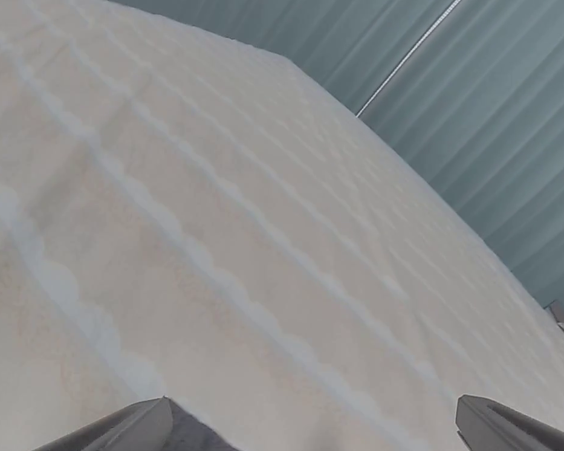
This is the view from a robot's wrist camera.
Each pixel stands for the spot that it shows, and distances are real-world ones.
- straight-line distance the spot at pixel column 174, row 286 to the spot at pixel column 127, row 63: 28.7 centimeters
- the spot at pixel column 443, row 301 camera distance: 35.4 centimeters
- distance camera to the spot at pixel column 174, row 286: 16.1 centimeters
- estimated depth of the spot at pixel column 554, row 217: 106.5 centimeters
